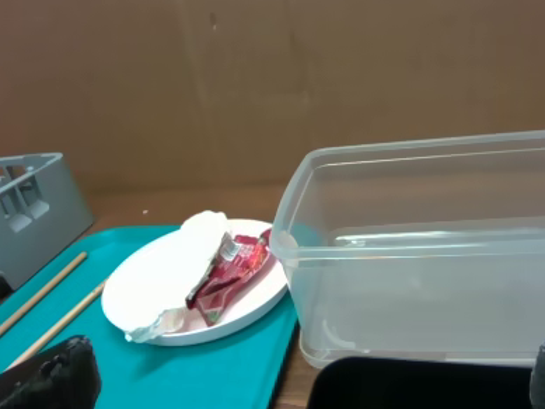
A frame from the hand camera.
1. Depth of the plate located at (x=145, y=285) from the viewer (mm)?
447
2. Depth of the tub located at (x=499, y=254) from the viewer (mm)?
258
3. Depth of point (x=401, y=397) from the viewer (mm)?
278
4. Depth of point (x=159, y=18) from the viewer (mm)?
612
